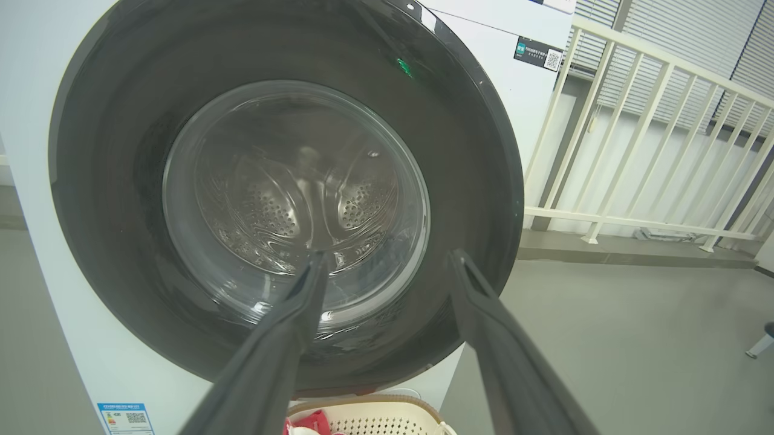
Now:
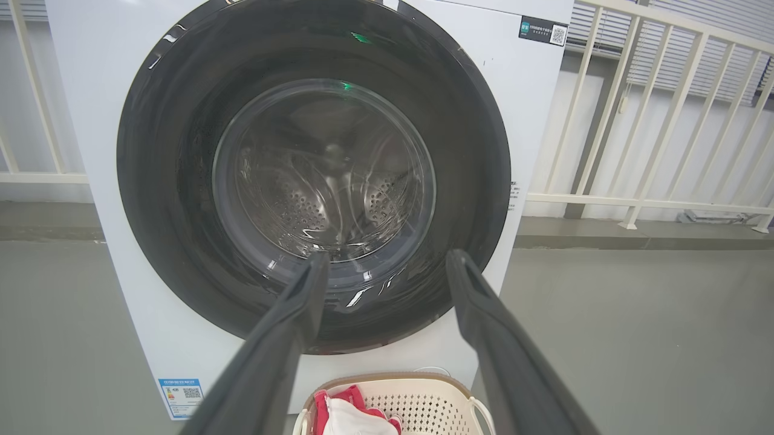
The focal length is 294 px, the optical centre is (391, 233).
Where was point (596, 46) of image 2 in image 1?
[572, 66]
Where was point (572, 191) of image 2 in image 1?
[540, 204]
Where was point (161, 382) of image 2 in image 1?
[100, 406]
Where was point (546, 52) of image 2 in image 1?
[540, 75]
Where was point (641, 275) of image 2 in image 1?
[600, 289]
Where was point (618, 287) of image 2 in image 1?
[579, 300]
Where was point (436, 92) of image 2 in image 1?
[427, 110]
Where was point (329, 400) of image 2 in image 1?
[291, 428]
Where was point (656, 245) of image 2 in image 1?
[614, 259]
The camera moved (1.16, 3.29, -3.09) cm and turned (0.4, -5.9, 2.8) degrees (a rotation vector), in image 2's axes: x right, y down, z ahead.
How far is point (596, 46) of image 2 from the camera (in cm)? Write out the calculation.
In image 1: (572, 66)
Lens distortion: too large to triangulate
Estimated depth ≈ 127.2 cm
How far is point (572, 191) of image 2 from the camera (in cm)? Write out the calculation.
In image 1: (540, 204)
Lens distortion: small
Without the rotation = (540, 204) rotated by (-0.4, 5.9, -2.8) degrees = (578, 196)
Shift in x = 578 - 572 = 6 px, too small to triangulate
Estimated depth ≈ 168.7 cm
